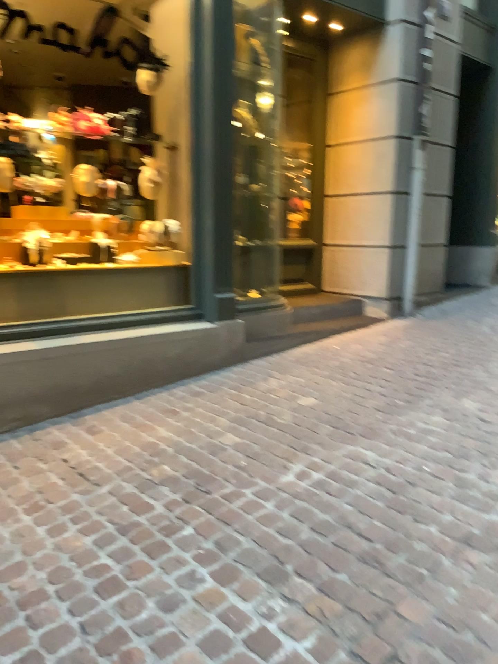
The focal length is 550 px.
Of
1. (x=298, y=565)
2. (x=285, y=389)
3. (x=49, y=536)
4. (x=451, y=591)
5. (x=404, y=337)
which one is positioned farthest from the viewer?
(x=404, y=337)

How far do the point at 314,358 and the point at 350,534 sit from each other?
84.2 inches

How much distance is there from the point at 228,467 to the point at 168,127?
2.70 m

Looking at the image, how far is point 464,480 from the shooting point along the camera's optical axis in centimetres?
235

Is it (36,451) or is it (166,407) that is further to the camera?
(166,407)

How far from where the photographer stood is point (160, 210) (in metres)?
4.24

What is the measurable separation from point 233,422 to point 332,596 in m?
1.41

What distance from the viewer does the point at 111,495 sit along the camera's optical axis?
2342mm

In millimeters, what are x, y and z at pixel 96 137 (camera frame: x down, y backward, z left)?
(-1265, -3740, 1027)

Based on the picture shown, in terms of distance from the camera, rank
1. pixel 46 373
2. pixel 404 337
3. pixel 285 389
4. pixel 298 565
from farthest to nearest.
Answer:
pixel 404 337 → pixel 285 389 → pixel 46 373 → pixel 298 565

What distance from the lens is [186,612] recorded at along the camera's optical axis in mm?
1679

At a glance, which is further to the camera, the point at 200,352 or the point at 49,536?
the point at 200,352

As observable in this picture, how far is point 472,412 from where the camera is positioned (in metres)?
3.03

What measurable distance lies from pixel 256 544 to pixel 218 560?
158 millimetres

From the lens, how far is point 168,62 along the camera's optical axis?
4047 millimetres

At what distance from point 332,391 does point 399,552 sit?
158cm

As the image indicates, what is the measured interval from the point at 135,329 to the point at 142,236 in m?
0.88

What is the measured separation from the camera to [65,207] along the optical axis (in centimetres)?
382

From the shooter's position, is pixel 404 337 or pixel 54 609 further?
pixel 404 337

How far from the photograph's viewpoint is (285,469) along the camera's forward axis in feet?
8.24

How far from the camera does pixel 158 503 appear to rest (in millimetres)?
2271

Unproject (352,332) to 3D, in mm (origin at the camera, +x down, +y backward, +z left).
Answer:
(62, -4695, -889)

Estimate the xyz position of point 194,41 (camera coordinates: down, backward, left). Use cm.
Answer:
(-188, -368, 36)
